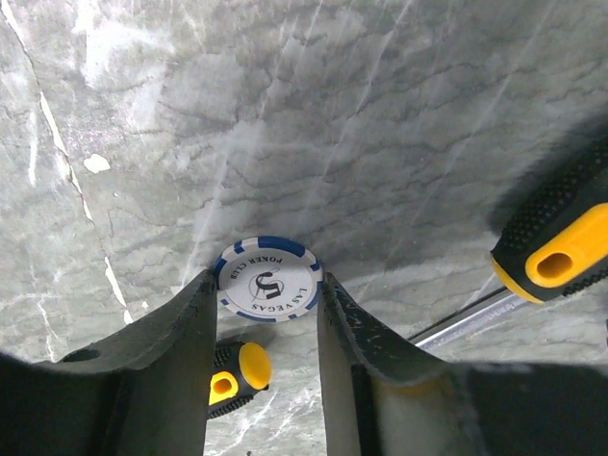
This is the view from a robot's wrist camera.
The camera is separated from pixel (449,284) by 15.6 cm.
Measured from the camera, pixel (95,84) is 10.7 cm away.
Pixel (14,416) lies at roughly 3.5 cm from the camera.
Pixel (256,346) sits 16.0 cm from the camera.
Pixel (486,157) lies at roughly 12.4 cm from the camera.
